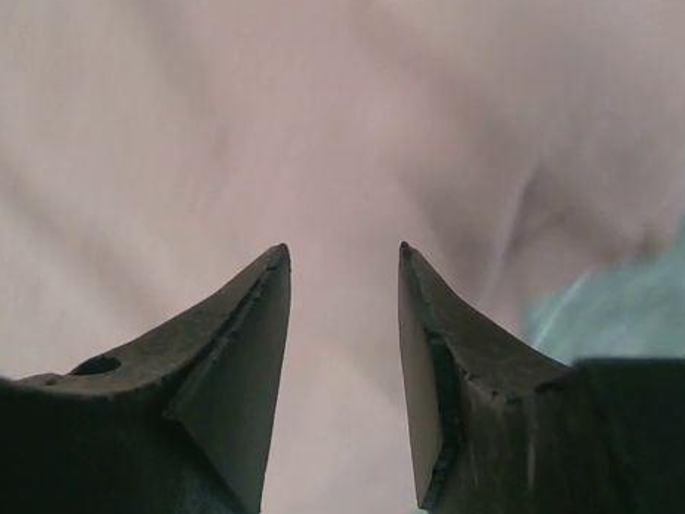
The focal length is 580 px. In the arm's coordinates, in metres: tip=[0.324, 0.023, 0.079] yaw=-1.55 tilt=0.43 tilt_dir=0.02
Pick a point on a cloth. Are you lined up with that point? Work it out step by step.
Cloth: at (178, 57)
Where the gripper would land: (349, 159)
Gap right in the picture ≈ -0.056 m
Gap up in the picture ≈ 0.037 m
Picture right, in the arm's axes = (cos(yaw), sin(yaw)) = (cos(-1.55), sin(-1.55)) = (0.021, -1.000)
Picture up, in the arm's axes = (-sin(yaw), cos(yaw)) = (1.000, 0.021)
Move = gap right · picture right + gap up · picture up = -0.056 · (0.021, -1.000) + 0.037 · (1.000, 0.021) = (0.036, 0.057) m
Goal = tip + move = (0.324, 0.023) + (0.036, 0.057) = (0.360, 0.080) m
Distance to move = √(0.036² + 0.057²) = 0.067 m
Lined up (within 0.02 m)? 0.067 ≥ 0.02, so no
